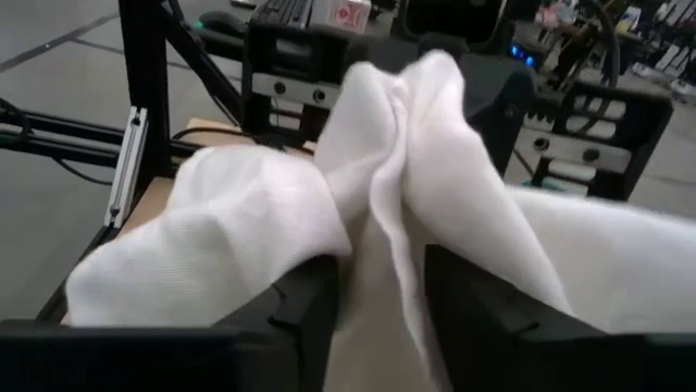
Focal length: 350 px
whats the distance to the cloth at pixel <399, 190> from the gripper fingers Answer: 0.031 m
